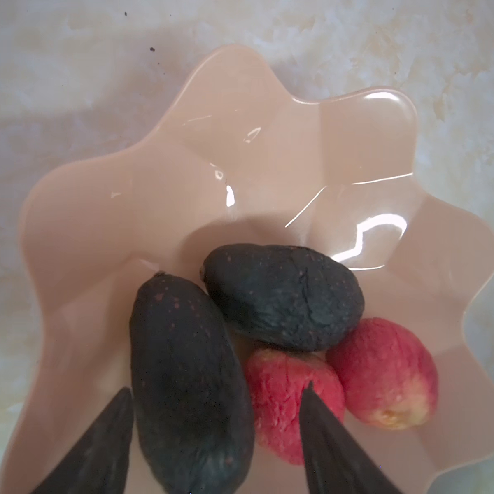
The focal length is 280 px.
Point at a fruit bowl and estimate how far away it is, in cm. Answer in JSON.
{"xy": [253, 165], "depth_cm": 16.2}
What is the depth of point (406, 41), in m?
0.253
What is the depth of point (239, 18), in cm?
20.4
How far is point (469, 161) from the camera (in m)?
0.265
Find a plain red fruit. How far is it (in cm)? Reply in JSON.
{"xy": [382, 361], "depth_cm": 14.2}
